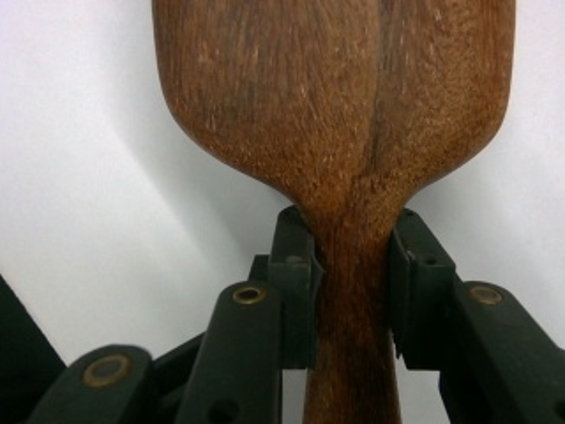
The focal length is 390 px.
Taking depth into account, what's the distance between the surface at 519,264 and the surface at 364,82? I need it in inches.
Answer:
3.7 inches
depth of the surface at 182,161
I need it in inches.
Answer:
4.5 inches
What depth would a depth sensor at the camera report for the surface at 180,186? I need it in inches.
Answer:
4.5 inches
